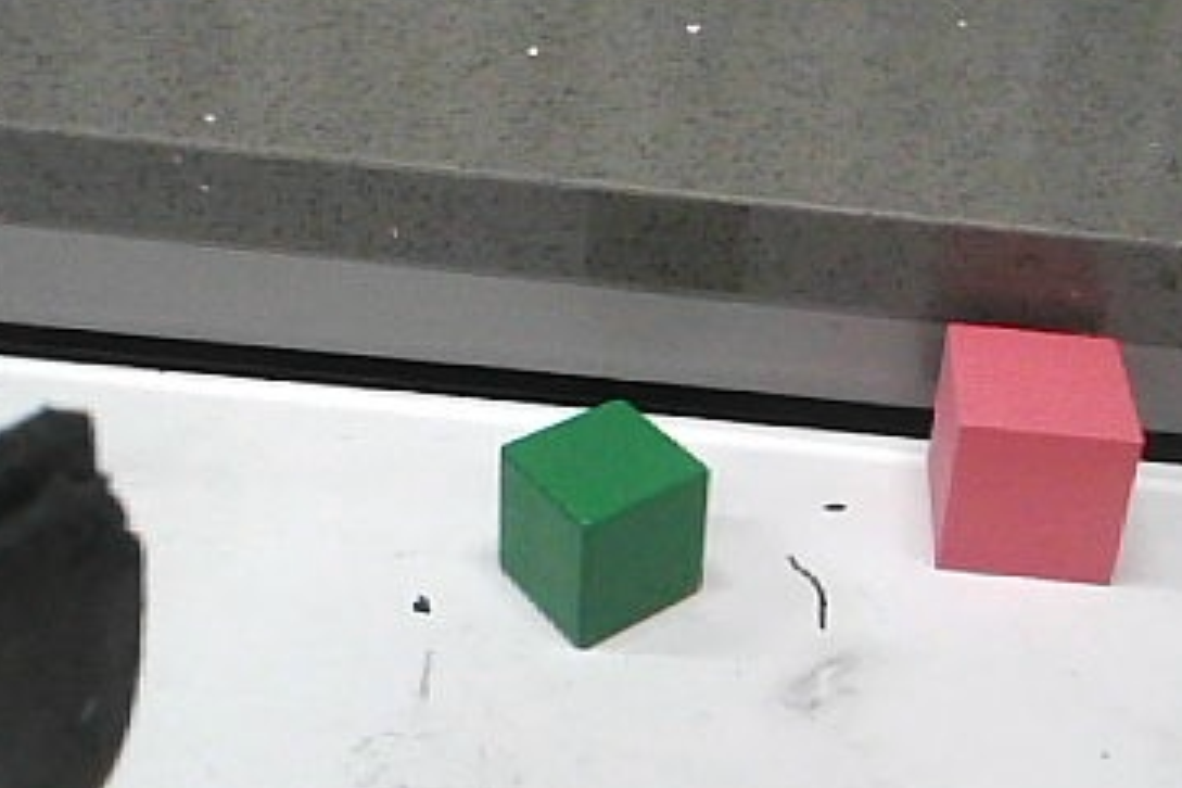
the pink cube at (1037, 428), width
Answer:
6.5 centimeters
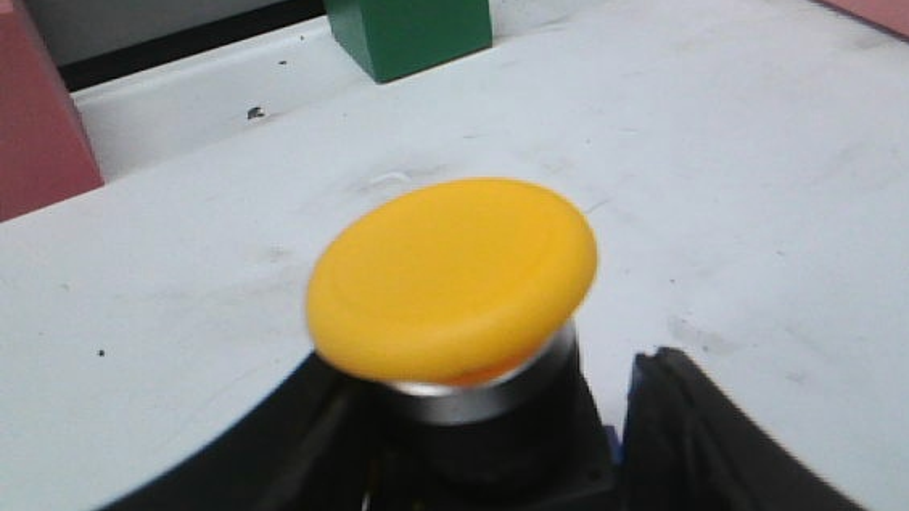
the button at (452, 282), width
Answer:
3.7 centimeters
